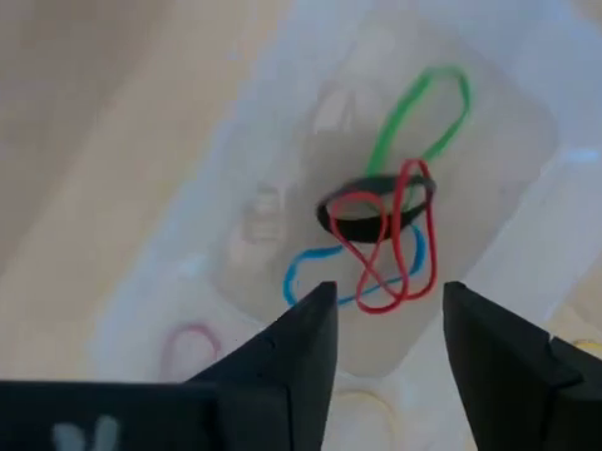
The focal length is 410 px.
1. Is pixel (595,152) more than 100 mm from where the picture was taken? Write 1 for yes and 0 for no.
1
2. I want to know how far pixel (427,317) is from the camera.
217 mm.
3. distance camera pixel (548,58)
192 mm.
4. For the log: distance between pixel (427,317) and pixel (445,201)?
65 mm.
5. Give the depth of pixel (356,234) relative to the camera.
197 mm.
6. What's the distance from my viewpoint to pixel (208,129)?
203 mm.
